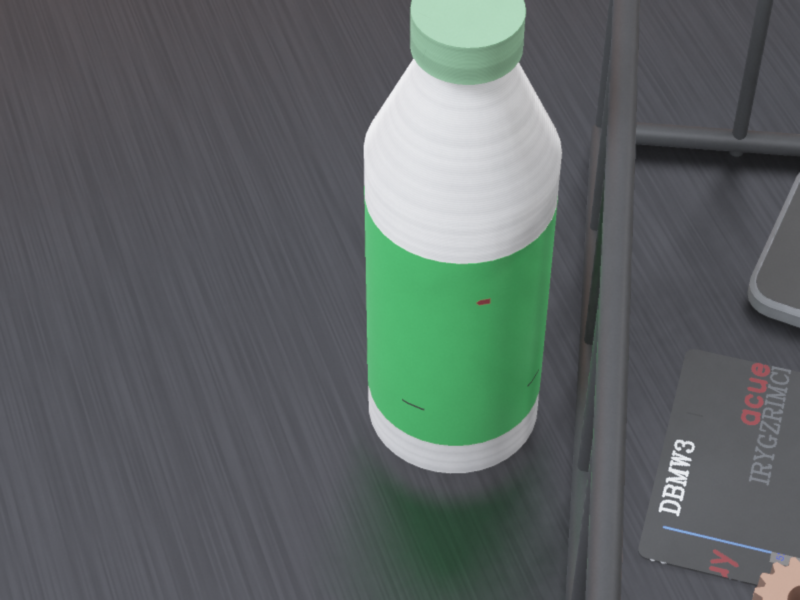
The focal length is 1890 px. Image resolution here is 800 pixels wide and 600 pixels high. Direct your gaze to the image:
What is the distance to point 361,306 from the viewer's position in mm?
651

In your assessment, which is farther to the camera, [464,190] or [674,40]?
[674,40]

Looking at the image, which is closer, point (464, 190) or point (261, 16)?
point (464, 190)

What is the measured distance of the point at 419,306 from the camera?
546 mm

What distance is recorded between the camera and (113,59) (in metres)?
0.731

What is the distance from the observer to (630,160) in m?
0.524

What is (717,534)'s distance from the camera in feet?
1.935

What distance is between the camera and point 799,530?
59.1 cm

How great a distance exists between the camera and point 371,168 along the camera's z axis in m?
0.526

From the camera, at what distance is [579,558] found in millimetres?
541

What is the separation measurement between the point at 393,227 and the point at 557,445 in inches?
4.75

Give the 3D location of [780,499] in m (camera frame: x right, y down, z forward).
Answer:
(0.121, 0.063, 0.598)

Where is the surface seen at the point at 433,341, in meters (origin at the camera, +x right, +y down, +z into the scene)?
(0.010, 0.012, 0.556)

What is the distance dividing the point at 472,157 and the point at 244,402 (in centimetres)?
15.5

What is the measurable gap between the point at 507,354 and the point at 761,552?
0.103m

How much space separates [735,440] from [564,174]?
130 millimetres

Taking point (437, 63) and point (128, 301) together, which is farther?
point (128, 301)

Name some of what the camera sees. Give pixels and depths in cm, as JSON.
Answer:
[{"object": "bottle", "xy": [459, 241], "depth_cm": 52.1}]
